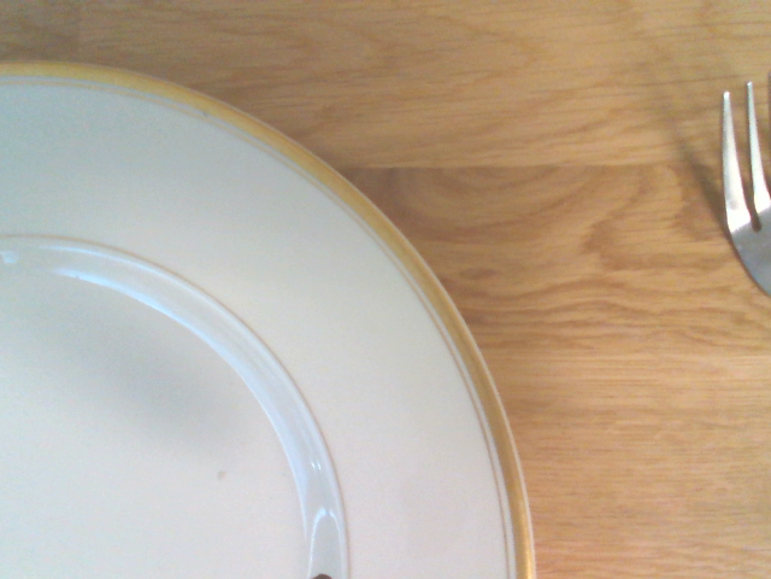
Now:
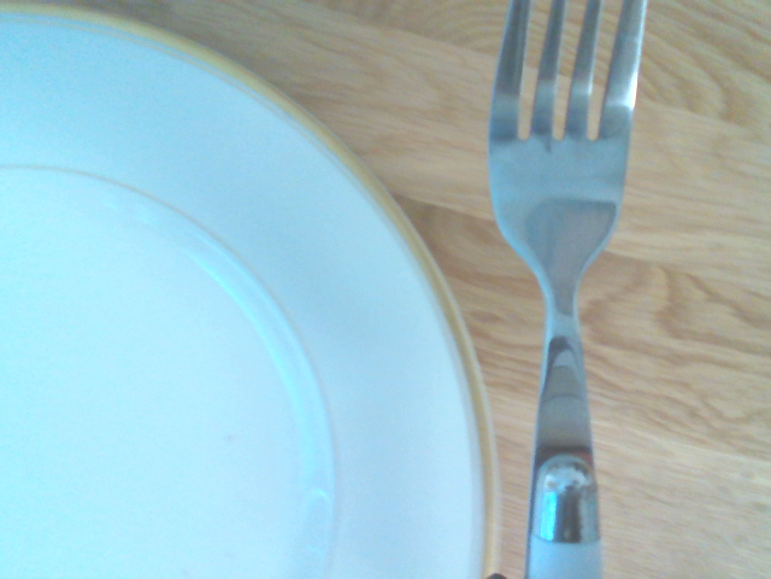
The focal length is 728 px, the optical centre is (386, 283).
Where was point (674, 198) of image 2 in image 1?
[662, 87]
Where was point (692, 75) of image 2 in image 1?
out of view
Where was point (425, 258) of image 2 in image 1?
[386, 229]
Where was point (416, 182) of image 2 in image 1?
[372, 148]
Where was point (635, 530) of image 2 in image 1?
[702, 462]
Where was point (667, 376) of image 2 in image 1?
[701, 287]
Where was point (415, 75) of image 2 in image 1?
[342, 33]
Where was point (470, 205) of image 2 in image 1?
[435, 157]
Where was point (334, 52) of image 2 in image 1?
[253, 34]
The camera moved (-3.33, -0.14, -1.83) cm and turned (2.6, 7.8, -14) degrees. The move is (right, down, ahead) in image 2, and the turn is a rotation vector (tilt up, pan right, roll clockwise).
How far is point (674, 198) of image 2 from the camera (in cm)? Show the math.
Same point in image 1: (662, 87)
Lens distortion: small
Without the rotation = (662, 87) rotated by (-2.6, -7.8, 14) degrees = (585, 186)
Shift in x = 585 - 674 = -89 px
Pixels from centre = 585 - 386 = 199 px
Depth = (focal length * move right - pixels from centre * move ahead) / shift = (728 * (-3.33) - 199 * (-1.83)) / (-89) = (-2424.24 - (-364.17)) / (-89) = -2060.07 / (-89) = 23.1 cm
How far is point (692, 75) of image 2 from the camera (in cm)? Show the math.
Same point in image 1: out of view, so can't triangulate
Depth: about 23.4 cm
